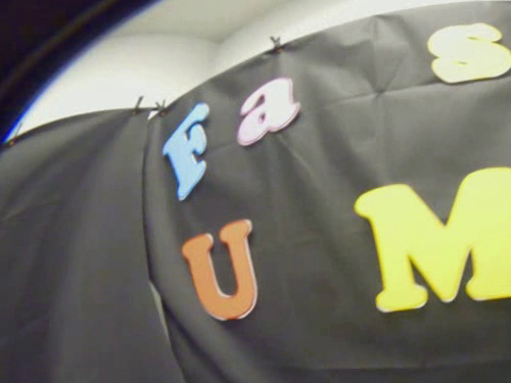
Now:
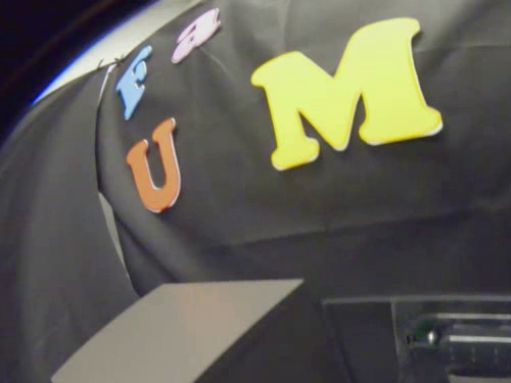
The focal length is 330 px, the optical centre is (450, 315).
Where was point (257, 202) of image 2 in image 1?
[350, 334]
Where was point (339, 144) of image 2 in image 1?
[447, 296]
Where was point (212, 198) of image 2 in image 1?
[295, 320]
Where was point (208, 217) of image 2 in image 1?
[287, 336]
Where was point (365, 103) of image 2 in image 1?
[474, 259]
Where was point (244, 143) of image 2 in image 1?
[339, 271]
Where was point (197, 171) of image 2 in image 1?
[279, 288]
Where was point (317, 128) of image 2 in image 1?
[426, 277]
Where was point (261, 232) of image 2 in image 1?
[350, 361]
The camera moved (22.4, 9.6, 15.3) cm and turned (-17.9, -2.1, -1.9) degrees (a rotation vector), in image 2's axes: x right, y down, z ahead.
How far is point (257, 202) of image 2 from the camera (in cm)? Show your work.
In image 1: (350, 334)
Lens distortion: too large to triangulate
Depth ≈ 61.1 cm
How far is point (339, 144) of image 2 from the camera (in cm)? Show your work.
In image 1: (447, 296)
Lens distortion: too large to triangulate
Depth ≈ 51.1 cm
